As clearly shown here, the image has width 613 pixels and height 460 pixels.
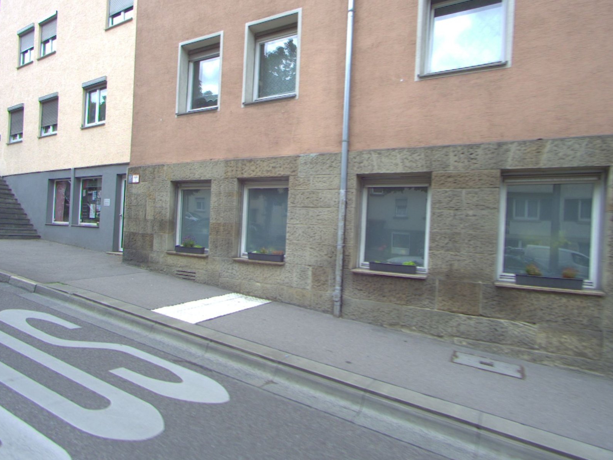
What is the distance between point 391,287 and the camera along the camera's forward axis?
600cm

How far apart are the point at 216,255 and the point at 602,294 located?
20.5 ft

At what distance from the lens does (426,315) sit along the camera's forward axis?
18.8ft

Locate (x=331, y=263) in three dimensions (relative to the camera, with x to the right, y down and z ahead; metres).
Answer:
(0.42, 0.56, 6.50)

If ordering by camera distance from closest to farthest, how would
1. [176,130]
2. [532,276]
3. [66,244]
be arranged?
[532,276], [176,130], [66,244]

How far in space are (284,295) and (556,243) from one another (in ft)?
14.0

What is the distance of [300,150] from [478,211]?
124 inches

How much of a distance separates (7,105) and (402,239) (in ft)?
54.5

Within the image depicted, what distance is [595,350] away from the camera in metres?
4.80

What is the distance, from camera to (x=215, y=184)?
25.4 ft

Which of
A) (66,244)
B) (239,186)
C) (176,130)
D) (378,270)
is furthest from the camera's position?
(66,244)

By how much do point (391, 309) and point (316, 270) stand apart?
1.42 meters

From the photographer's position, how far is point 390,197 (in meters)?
6.52

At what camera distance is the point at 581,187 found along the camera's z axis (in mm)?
5316

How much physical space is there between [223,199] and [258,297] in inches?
81.1

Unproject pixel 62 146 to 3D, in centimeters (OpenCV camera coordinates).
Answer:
(-816, -269, 1238)

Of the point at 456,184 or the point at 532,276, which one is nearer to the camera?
the point at 532,276

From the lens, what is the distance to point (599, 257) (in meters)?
5.11

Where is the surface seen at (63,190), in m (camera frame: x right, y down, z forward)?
(-8.39, -1.32, 12.78)

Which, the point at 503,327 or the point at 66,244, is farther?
the point at 66,244

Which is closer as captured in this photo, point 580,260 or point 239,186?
point 580,260

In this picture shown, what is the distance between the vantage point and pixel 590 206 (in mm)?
5257

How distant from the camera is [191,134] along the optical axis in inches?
324
